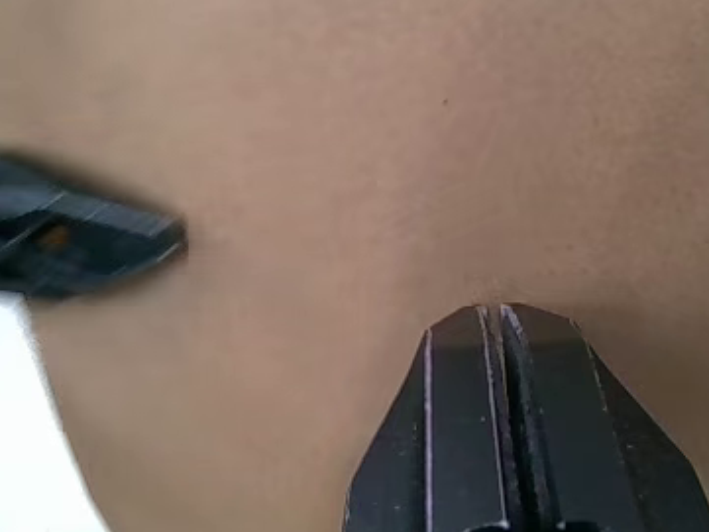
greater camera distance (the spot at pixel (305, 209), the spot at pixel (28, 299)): The spot at pixel (28, 299)
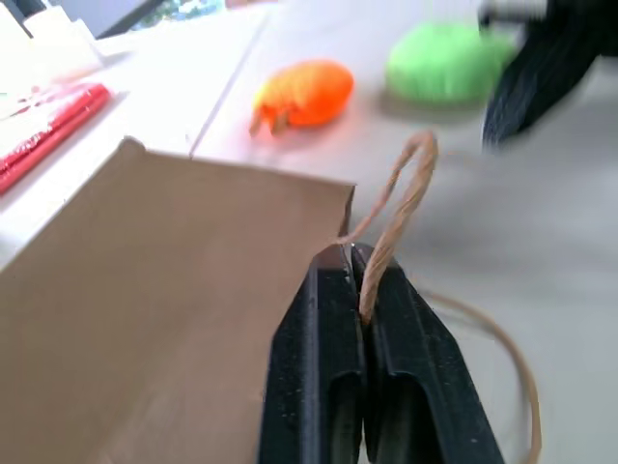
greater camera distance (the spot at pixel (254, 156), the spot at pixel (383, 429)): The spot at pixel (254, 156)
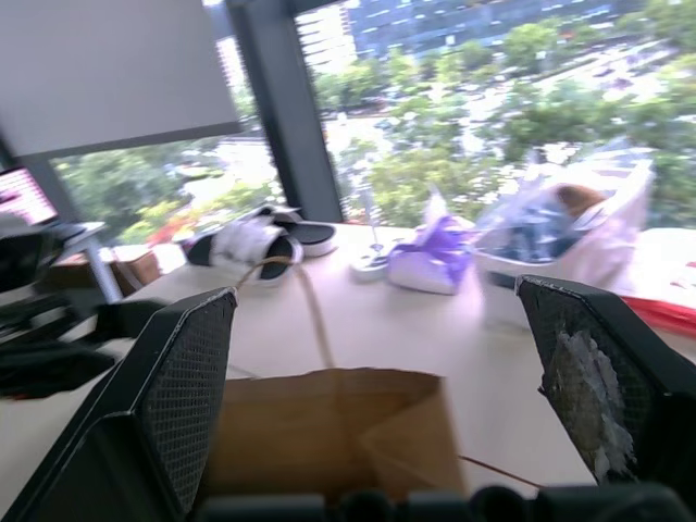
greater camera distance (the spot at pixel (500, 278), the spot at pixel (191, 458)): The spot at pixel (500, 278)
